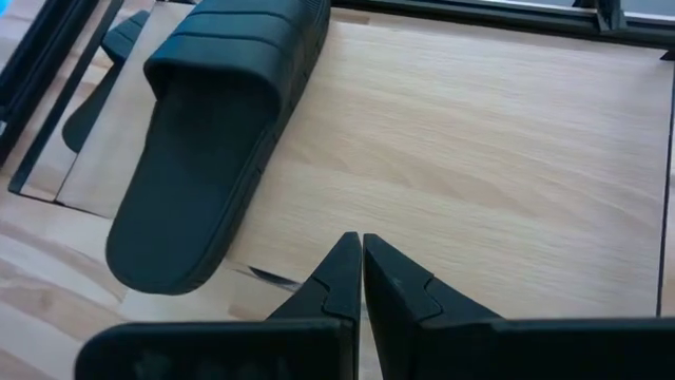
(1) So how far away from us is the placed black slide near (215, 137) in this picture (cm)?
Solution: 23.0
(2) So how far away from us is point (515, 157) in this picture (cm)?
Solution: 20.8
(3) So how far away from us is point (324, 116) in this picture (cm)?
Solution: 24.2
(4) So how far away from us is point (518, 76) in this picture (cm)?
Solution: 22.3
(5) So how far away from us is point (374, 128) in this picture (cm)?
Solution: 23.1
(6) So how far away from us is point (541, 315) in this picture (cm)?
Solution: 18.3
